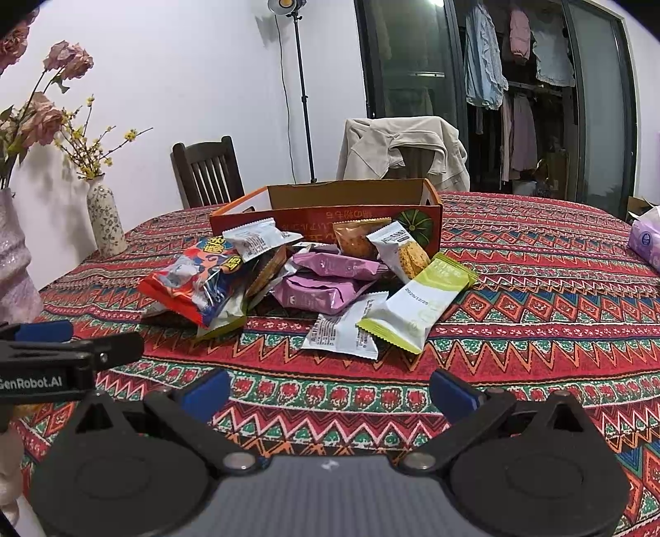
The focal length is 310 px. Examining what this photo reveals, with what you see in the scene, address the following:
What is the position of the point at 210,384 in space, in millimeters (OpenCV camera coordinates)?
(-45, 33, 106)

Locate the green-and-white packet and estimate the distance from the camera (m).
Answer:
[417, 305], 0.251 m

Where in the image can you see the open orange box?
(428, 206)

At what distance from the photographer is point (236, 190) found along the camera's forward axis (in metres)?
1.26

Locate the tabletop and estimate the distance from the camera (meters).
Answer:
[535, 330], 0.233 meters

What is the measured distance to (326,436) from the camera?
6.78 inches

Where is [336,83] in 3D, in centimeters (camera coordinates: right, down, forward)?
(3.6, -137.6, 161.7)

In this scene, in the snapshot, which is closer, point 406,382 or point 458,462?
point 458,462

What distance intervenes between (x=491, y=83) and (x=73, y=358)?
112.96 inches

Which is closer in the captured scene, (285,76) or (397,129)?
(397,129)

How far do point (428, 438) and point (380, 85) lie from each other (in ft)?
7.05

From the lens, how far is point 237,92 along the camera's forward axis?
1.21 meters

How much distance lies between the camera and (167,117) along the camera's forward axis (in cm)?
82.1

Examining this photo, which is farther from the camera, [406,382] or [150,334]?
[150,334]

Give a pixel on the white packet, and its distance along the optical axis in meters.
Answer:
(346, 330), 0.242 meters

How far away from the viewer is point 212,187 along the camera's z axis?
1.11 metres

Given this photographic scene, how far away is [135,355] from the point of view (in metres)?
0.15

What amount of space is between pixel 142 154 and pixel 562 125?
13.986 ft

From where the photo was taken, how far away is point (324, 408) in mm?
194

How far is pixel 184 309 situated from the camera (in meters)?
0.24

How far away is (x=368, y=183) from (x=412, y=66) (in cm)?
180.5
